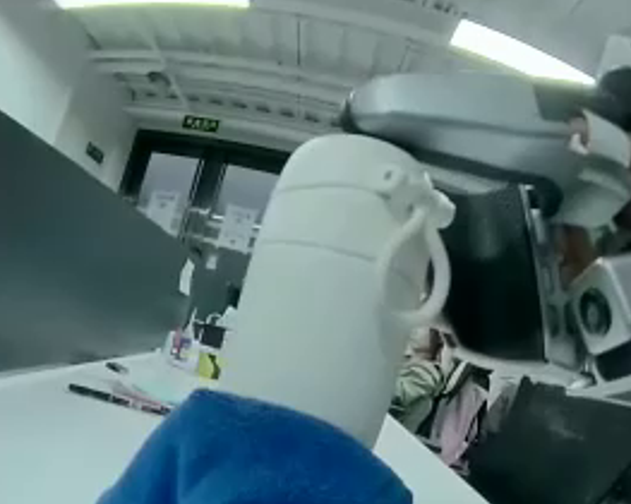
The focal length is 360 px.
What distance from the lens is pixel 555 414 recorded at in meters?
0.85

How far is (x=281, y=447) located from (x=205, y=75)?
3.32 metres

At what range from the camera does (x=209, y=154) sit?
3.98 m

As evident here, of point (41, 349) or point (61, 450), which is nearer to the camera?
point (61, 450)

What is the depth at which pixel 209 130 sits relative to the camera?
325.3cm

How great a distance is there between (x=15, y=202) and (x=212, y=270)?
3478mm

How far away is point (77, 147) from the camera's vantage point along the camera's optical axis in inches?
114.40

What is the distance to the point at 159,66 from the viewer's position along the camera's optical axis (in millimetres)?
2797

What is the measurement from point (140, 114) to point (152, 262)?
3759mm

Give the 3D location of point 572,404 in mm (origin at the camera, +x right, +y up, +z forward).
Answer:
(685, -345, 815)

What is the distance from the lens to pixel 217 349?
953mm

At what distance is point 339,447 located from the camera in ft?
0.29

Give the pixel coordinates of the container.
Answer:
(334, 274)

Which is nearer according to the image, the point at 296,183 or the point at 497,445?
the point at 296,183

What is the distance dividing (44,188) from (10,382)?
0.21 meters

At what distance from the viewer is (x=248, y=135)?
157.02 inches

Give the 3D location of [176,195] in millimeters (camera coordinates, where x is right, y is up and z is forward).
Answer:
(-1467, 658, 3833)

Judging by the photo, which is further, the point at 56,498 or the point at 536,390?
the point at 536,390
